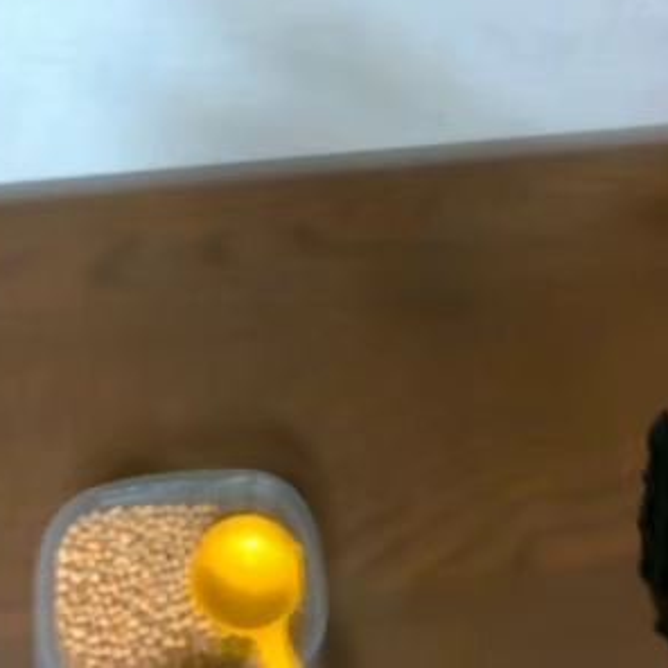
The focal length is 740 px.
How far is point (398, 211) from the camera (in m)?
0.644
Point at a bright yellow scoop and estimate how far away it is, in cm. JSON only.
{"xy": [249, 554], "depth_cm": 43.3}
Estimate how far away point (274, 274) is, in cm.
60.0
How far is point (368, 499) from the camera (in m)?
0.515
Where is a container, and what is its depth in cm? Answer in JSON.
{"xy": [244, 490], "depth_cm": 45.0}
